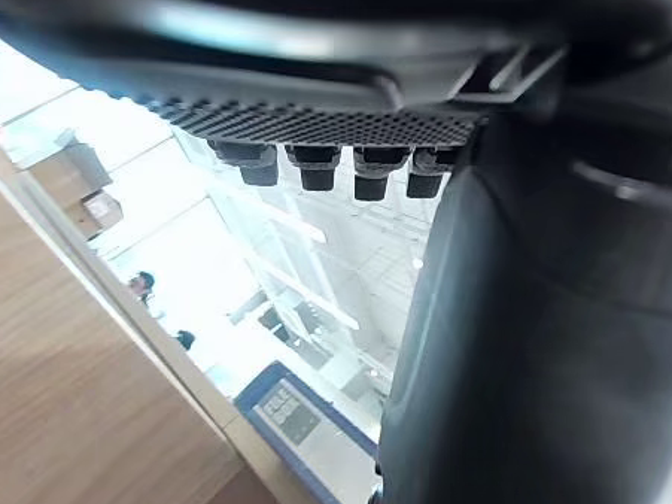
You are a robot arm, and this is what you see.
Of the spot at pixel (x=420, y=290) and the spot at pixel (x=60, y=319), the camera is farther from the spot at pixel (x=60, y=319).
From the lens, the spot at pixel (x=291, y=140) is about 8.6 centimetres away.
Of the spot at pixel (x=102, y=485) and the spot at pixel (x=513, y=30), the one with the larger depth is the spot at pixel (x=102, y=485).
